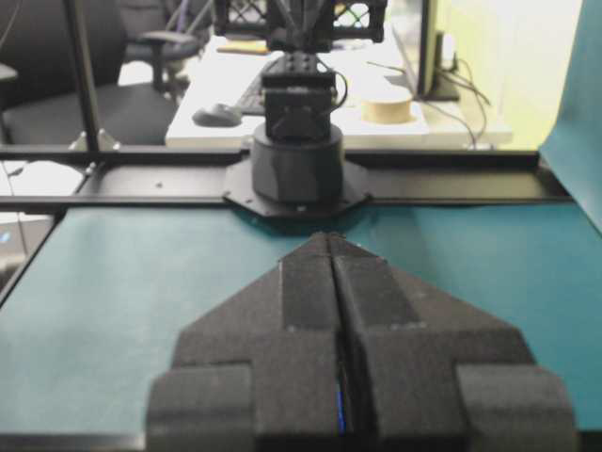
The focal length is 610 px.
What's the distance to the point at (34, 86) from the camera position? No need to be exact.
It's roughly 180 centimeters from the lens.
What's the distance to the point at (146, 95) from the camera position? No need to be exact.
It's roughly 187 centimeters from the lens.
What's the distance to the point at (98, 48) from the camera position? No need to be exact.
It's roughly 185 centimeters from the lens.
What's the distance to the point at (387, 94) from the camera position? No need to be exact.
It's roughly 105 centimeters from the lens.
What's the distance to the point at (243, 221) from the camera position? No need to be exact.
It's roughly 69 centimeters from the lens.
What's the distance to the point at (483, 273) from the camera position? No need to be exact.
It's roughly 60 centimeters from the lens.
